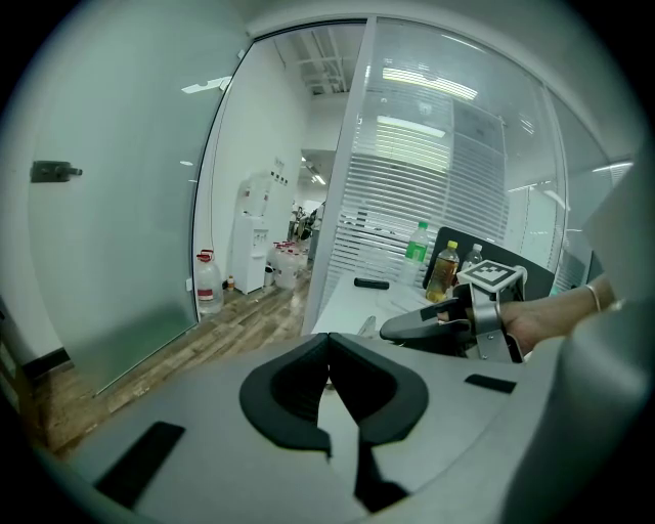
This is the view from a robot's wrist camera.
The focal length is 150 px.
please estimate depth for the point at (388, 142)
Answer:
518mm from the camera.
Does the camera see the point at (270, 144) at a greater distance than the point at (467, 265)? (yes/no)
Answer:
Yes.
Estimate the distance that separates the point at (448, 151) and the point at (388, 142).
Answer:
I'd say 267mm.
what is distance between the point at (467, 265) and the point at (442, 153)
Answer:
They're about 469mm apart.
